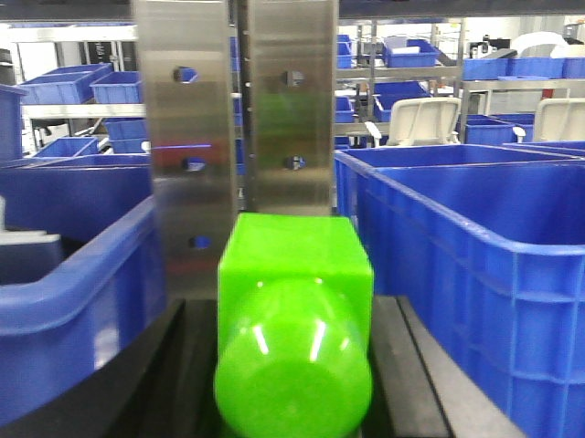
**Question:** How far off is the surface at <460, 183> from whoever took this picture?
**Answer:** 64cm

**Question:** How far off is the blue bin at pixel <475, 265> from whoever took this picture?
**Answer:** 30cm

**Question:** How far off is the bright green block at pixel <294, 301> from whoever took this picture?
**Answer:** 9cm

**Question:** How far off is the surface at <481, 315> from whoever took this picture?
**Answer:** 30cm

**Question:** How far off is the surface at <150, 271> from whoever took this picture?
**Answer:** 33cm

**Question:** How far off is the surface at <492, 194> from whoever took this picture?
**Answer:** 64cm

